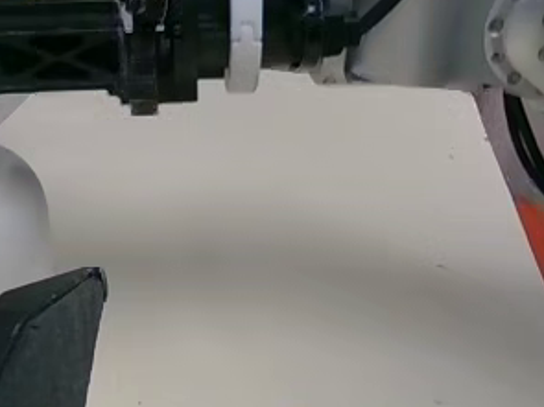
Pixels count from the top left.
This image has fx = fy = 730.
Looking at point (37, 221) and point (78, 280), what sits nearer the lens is point (78, 280).
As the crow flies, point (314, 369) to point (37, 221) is 5.8 inches.
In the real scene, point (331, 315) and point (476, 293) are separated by 3.5 inches, point to point.
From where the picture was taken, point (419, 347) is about 14.3 inches away.
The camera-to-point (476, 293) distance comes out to 16.1 inches.
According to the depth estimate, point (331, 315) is 14.9 inches from the camera.
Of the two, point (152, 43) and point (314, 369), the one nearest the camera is point (152, 43).
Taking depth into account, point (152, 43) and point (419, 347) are 8.3 inches apart.
